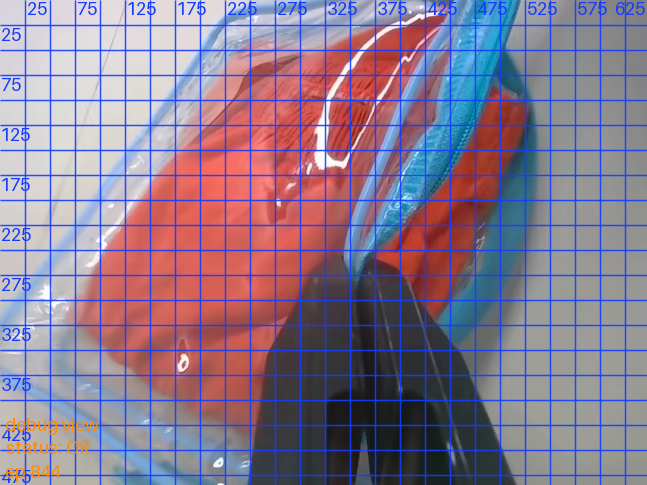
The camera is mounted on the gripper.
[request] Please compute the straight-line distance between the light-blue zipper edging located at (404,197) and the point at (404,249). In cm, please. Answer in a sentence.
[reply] It comes to 4.0 centimeters.
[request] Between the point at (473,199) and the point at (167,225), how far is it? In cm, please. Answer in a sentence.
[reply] That's roughly 11.7 centimeters.
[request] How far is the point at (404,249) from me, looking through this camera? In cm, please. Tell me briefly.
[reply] Roughly 12.7 centimeters from the viewpoint.
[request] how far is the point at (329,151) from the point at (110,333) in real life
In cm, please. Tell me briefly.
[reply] Around 10.5 centimeters, point to point.
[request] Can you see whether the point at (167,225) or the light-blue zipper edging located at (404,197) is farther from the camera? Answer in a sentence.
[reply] The point at (167,225) lies farther out.
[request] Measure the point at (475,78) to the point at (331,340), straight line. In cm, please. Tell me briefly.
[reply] About 7.5 centimeters apart.
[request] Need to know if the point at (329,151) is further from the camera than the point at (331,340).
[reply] Yes
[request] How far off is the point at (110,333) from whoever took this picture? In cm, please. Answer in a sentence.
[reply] That's 14.8 centimeters.
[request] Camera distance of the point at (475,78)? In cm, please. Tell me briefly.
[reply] Around 9.7 centimeters.
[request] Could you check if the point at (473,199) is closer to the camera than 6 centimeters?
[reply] No
